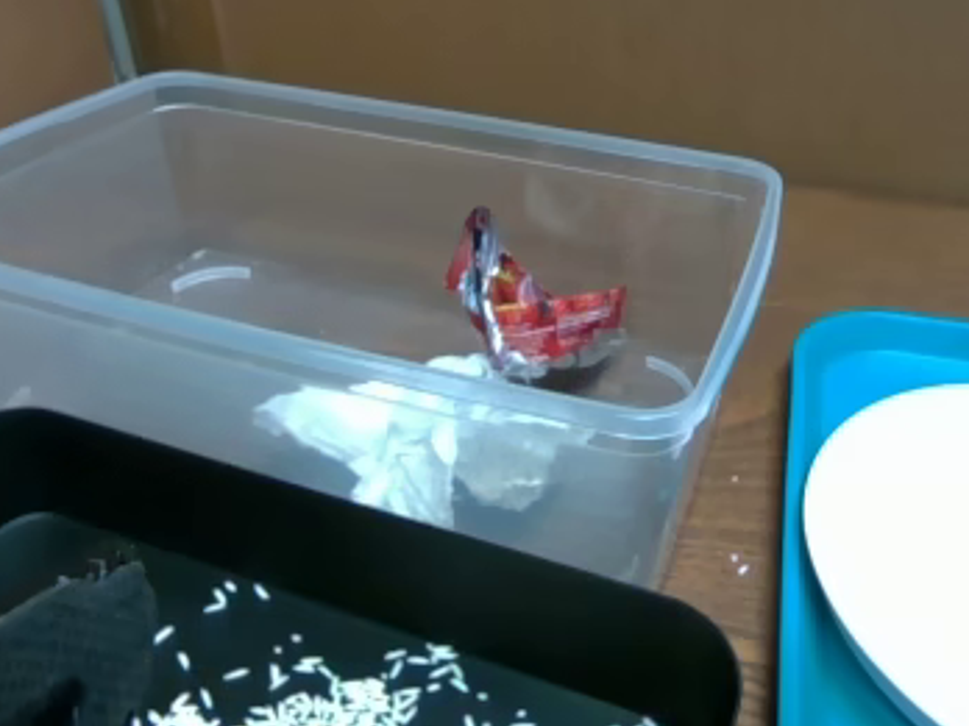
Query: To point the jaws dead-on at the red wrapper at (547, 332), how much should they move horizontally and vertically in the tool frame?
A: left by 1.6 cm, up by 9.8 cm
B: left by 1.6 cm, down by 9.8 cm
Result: B: left by 1.6 cm, down by 9.8 cm
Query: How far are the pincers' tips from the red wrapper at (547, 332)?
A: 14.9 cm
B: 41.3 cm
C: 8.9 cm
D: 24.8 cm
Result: D: 24.8 cm
